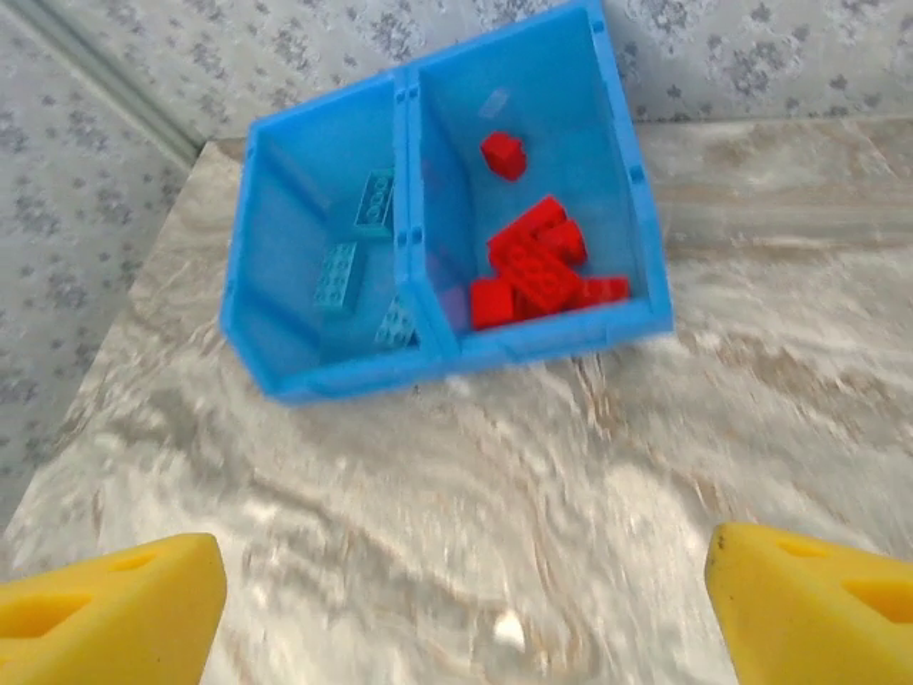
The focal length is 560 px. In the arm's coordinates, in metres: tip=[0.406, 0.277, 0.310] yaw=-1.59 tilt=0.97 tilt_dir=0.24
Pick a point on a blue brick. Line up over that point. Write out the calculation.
Blue brick: at (344, 263)
Spot straight below the gripper: (636, 607)
Gap right in the image ≈ -0.205 m
Gap up in the image ≈ 0.285 m
Image right, in the arm's axes = (cos(yaw), sin(yaw)) = (cos(-1.59), sin(-1.59)) = (-0.019, -1.000)
Image up, in the arm's axes = (-sin(yaw), cos(yaw)) = (1.000, -0.019)
Move = gap right × image right + gap up × image up = -0.205 × (-0.019, -1.000) + 0.285 × (1.000, -0.019) = (0.289, 0.200) m
Goal = tip + move = (0.406, 0.277) + (0.289, 0.200) = (0.695, 0.477) m
Distance to move = √(0.289² + 0.200²) = 0.351 m
Lined up before moving (within 0.02 m)? 0.351 ≥ 0.02, so no
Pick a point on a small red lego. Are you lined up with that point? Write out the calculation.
Small red lego: at (492, 303)
Spot straight below the gripper: (636, 607)
Gap right in the image ≈ -0.067 m
Gap up in the image ≈ 0.208 m
Image right, in the arm's axes = (cos(yaw), sin(yaw)) = (cos(-1.59), sin(-1.59)) = (-0.019, -1.000)
Image up, in the arm's axes = (-sin(yaw), cos(yaw)) = (1.000, -0.019)
Move = gap right × image right + gap up × image up = -0.067 × (-0.019, -1.000) + 0.208 × (1.000, -0.019) = (0.209, 0.063) m
Goal = tip + move = (0.406, 0.277) + (0.209, 0.063) = (0.615, 0.340) m
Distance to move = √(0.209² + 0.063²) = 0.218 m
Lined up (within 0.02 m)? 0.218 ≥ 0.02, so no
